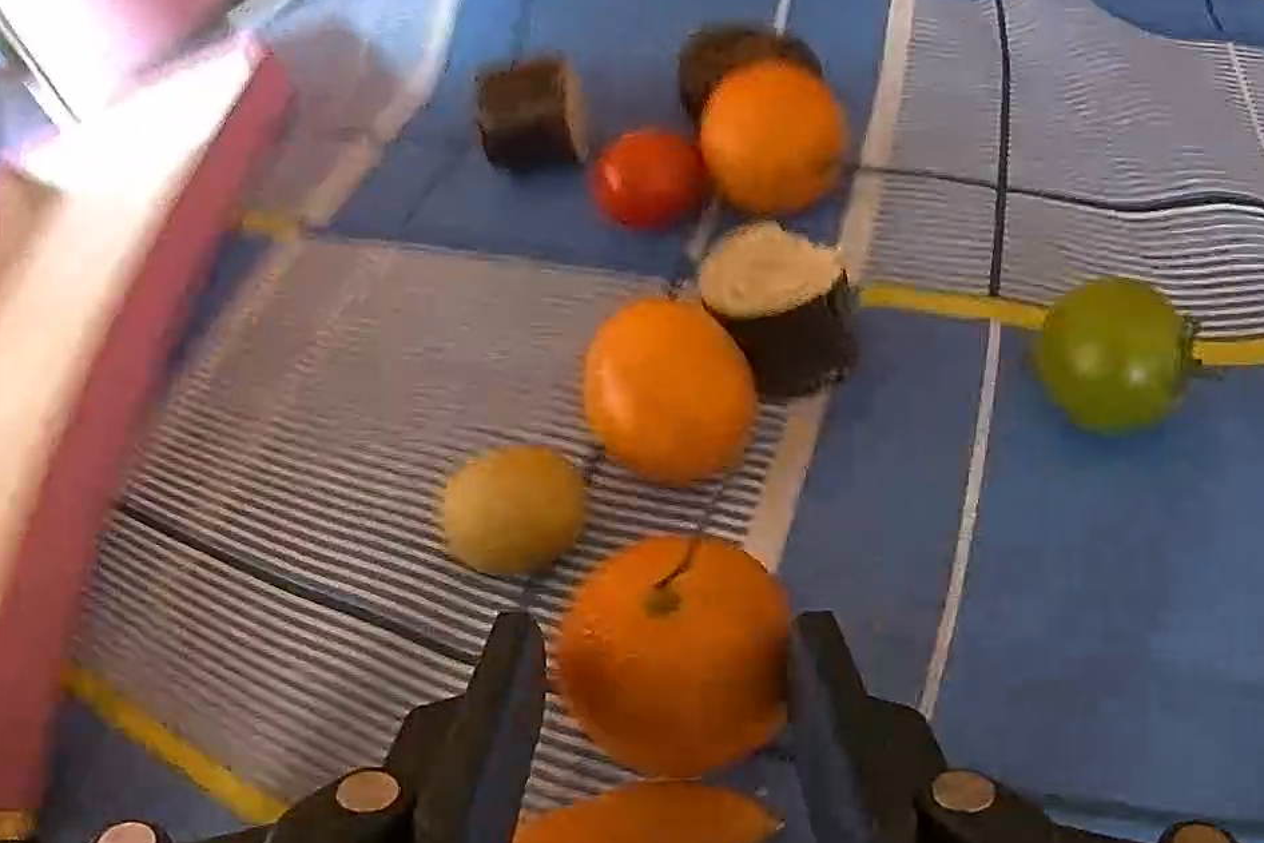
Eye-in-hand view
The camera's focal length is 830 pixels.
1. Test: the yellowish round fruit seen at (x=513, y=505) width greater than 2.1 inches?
no
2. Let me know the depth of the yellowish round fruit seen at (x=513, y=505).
It's about 5.8 inches away.
